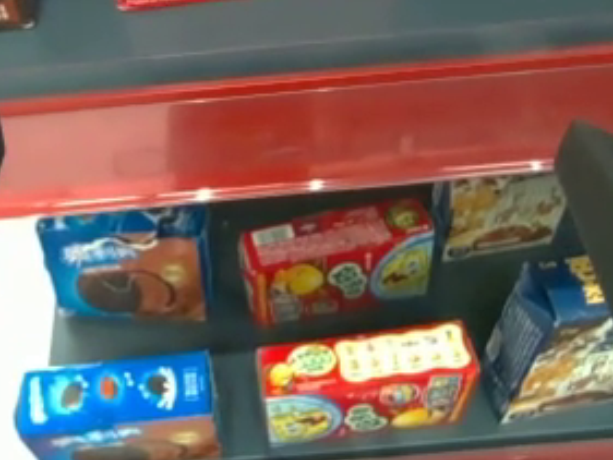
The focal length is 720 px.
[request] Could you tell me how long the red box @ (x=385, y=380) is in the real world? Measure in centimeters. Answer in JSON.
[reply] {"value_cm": 15.4}
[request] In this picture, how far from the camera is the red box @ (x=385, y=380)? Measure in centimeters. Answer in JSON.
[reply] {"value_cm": 50.9}
